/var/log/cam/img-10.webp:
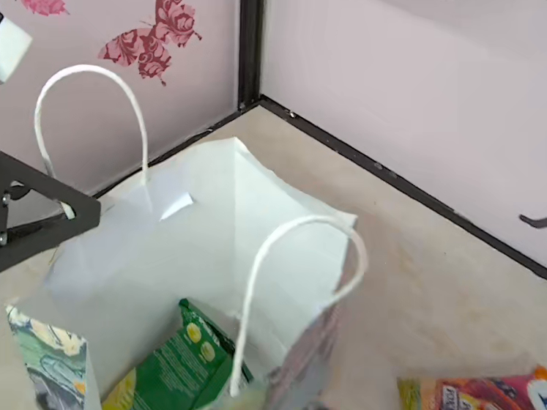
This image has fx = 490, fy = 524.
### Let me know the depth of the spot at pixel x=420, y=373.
Approx. 56.8 centimeters

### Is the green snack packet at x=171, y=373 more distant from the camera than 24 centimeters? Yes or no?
Yes

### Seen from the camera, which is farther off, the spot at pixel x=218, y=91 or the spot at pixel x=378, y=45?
The spot at pixel x=218, y=91

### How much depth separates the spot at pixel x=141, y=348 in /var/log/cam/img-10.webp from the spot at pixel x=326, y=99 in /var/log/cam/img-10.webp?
Approx. 37.4 centimeters

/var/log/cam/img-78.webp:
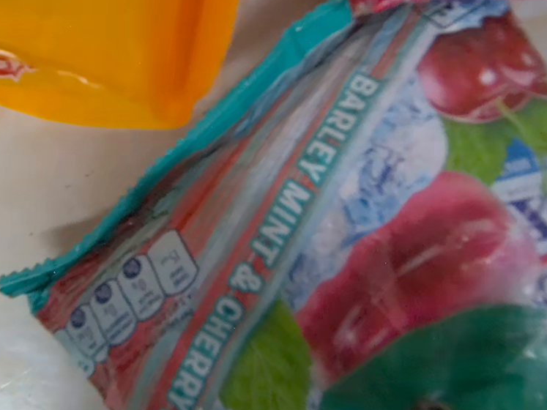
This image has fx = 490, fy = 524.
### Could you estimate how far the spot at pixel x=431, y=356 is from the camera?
Approx. 9.8 centimeters

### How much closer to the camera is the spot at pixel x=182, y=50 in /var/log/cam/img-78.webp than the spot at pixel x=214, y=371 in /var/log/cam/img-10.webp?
37.2 centimeters

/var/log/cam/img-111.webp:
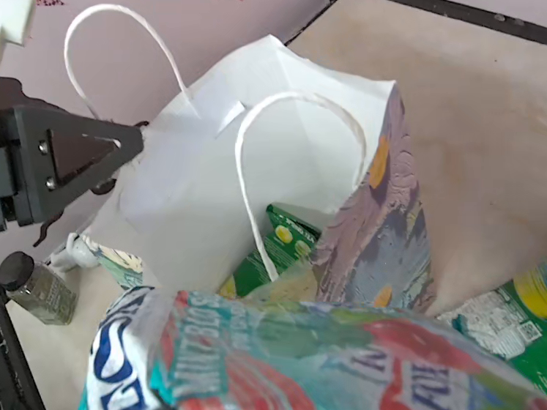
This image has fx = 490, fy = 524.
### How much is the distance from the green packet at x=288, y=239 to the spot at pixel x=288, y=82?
Approx. 15.6 centimeters

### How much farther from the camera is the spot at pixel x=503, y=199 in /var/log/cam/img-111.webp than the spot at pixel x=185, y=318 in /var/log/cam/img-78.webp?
44.6 centimeters

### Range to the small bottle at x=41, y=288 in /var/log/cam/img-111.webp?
Approx. 55.6 centimeters

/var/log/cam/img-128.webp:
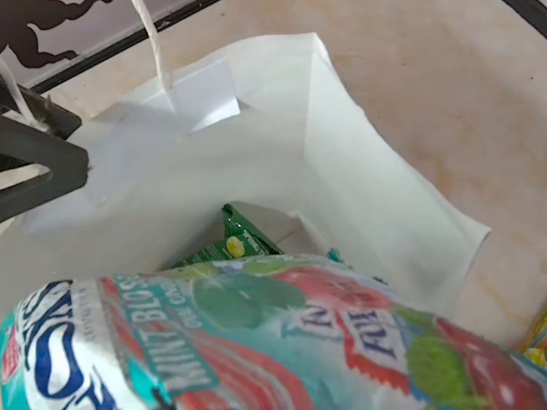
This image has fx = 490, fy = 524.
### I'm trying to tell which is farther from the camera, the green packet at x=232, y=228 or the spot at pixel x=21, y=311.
The green packet at x=232, y=228

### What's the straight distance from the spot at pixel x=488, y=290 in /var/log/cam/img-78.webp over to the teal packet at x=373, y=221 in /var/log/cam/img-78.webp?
Approx. 2.2 centimeters

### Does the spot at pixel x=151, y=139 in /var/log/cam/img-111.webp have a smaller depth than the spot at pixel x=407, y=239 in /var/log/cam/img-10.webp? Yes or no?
Yes

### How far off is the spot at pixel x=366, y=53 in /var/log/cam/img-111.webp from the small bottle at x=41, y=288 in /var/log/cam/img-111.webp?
Approx. 52.8 centimeters

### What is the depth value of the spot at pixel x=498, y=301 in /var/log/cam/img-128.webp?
Approx. 46.9 centimeters

